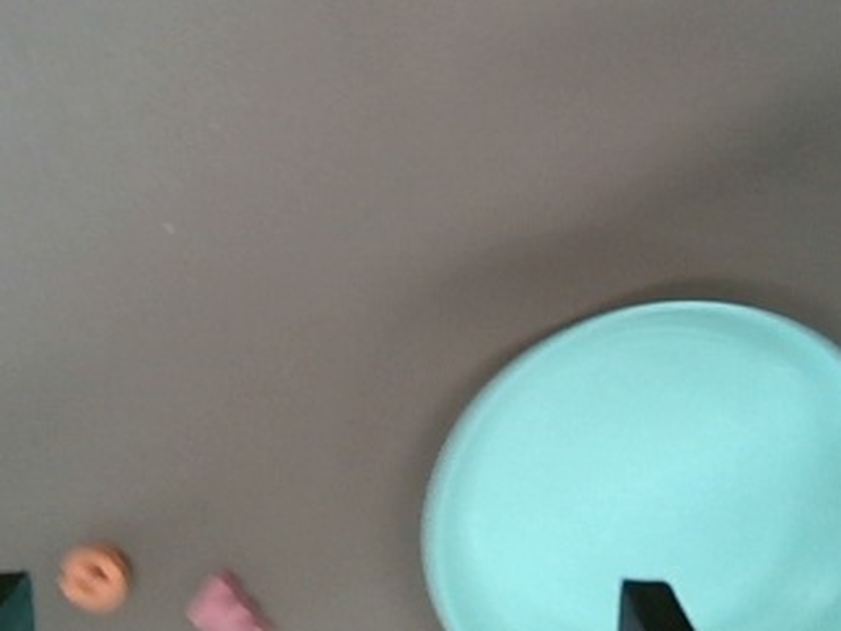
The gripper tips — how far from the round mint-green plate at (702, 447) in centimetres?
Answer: 29.6
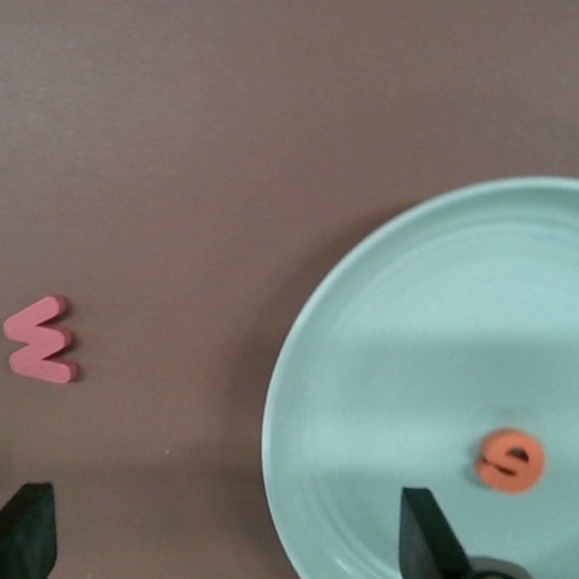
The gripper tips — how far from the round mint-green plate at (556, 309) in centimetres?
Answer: 15.4
